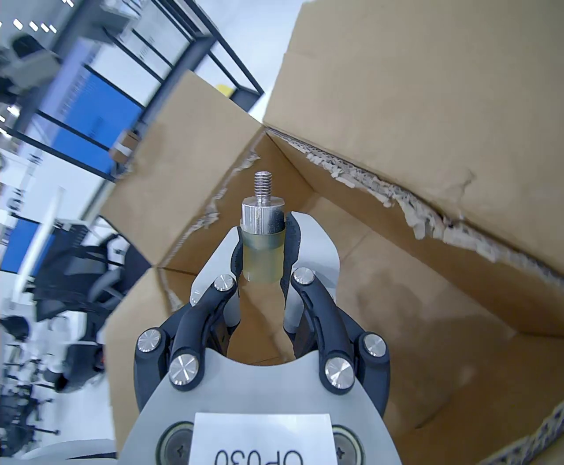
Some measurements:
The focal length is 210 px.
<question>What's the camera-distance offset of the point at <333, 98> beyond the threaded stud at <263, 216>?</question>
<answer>roughly 4.7cm</answer>
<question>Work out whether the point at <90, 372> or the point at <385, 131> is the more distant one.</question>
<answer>the point at <90, 372></answer>
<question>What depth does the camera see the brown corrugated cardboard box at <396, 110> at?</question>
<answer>roughly 12.3cm</answer>
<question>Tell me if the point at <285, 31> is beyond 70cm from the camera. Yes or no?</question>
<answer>yes</answer>
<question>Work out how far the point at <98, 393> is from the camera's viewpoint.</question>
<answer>roughly 182.0cm</answer>
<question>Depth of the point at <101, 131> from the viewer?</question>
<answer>roughly 282.4cm</answer>
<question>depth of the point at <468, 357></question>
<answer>roughly 18.4cm</answer>
